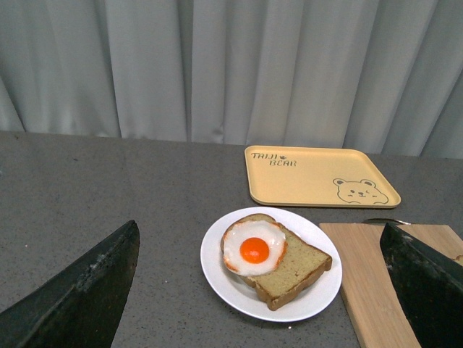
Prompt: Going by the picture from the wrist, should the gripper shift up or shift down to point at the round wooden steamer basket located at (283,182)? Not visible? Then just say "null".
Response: null

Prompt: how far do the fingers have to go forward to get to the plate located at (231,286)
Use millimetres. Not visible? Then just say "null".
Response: 174

